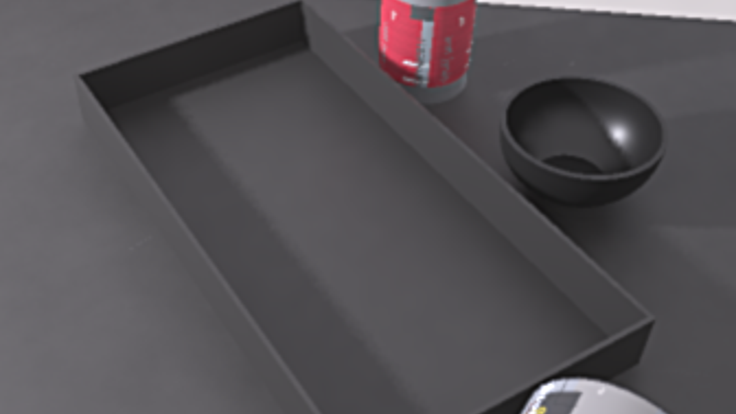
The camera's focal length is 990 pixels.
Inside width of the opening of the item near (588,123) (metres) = 0.10
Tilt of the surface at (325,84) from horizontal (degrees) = 1
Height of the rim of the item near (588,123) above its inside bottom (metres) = 0.05
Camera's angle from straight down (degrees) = 46
